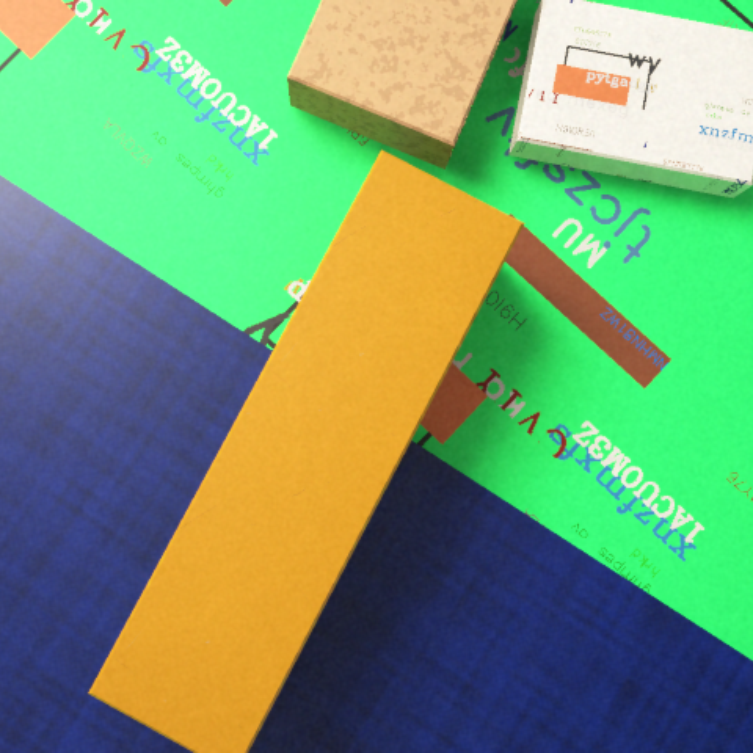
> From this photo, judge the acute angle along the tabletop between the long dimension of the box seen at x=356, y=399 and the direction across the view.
62°
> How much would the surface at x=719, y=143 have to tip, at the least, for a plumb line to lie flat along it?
90°
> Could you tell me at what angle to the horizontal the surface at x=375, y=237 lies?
0°
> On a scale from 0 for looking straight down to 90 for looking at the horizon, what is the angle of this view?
6°
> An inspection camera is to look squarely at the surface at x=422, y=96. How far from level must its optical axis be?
90°
